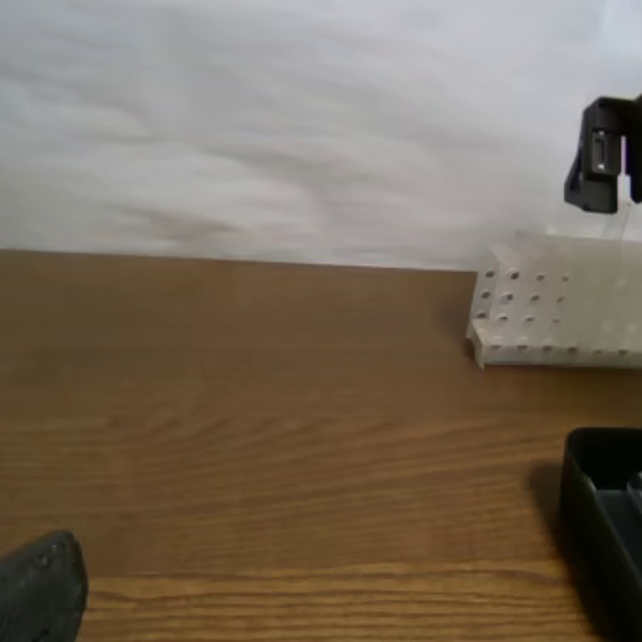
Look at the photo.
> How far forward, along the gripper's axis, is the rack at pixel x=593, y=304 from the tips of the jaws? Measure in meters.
0.381
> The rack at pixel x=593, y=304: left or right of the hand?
right
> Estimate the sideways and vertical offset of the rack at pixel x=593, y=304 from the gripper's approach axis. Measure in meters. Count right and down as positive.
[0.156, 0.113]
